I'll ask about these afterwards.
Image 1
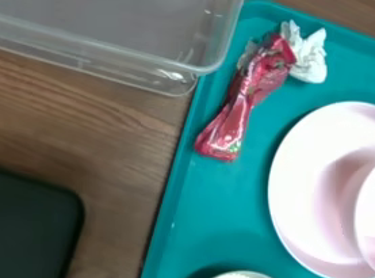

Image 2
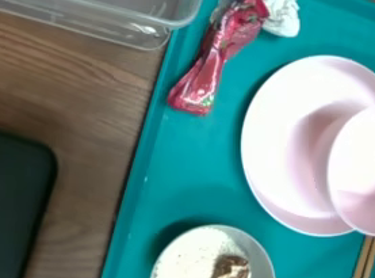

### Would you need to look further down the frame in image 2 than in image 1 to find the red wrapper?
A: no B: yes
A: no

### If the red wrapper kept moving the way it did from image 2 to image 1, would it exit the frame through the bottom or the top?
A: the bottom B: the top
A: the bottom

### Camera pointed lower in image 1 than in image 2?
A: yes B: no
B: no

